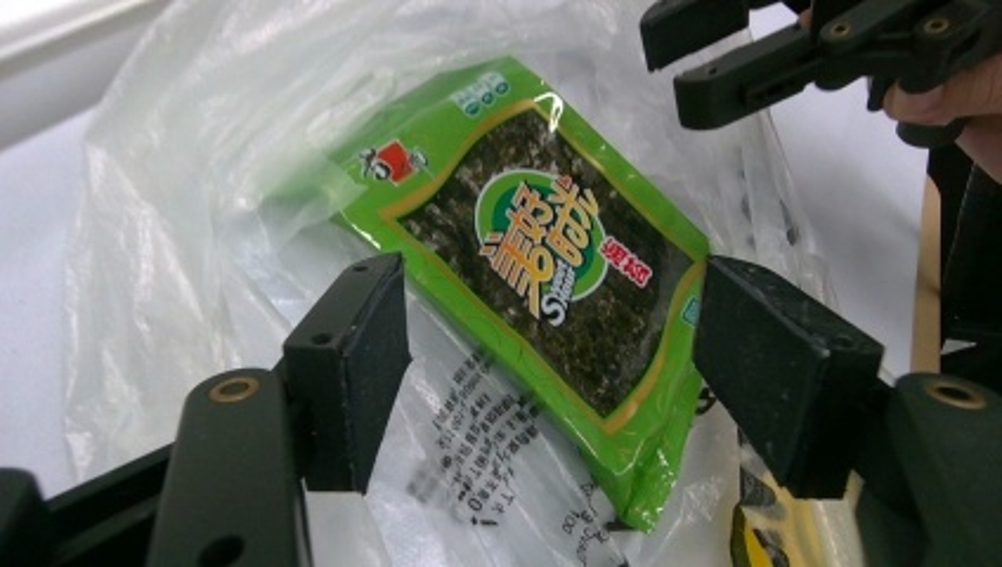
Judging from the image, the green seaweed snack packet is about 14 centimeters long.
